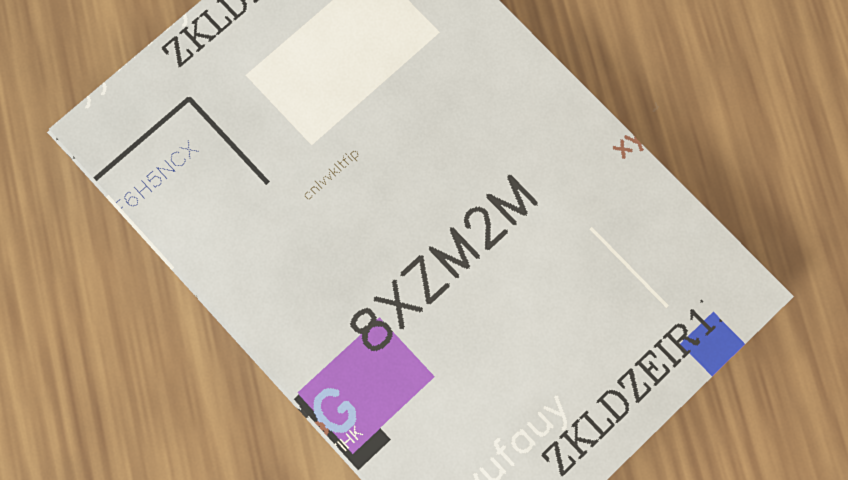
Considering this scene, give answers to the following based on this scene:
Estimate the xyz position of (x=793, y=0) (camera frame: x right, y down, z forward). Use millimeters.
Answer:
(114, -74, 364)

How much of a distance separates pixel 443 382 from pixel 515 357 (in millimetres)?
21

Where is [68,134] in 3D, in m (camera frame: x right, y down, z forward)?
(-0.102, -0.030, 0.337)

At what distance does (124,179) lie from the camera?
1.097 feet

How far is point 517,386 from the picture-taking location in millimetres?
325

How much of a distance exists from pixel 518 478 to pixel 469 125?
10.0 centimetres

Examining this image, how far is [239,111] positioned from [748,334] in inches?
6.19

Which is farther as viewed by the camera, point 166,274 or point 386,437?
point 166,274

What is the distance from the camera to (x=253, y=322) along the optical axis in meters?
0.33

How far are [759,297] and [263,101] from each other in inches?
5.96

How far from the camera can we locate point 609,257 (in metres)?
0.33

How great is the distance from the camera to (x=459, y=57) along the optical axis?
13.49 inches

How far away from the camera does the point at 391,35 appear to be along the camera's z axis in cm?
34.4

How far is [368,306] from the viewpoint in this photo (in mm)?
329

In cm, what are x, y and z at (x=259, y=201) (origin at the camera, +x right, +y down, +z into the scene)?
(-4.7, -1.1, 33.4)

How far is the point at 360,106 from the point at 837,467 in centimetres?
17.1

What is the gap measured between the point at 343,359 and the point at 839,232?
0.15 metres

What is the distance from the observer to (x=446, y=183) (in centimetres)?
33.6

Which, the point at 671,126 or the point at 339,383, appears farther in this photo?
the point at 671,126

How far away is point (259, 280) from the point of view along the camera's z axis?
1.081 feet
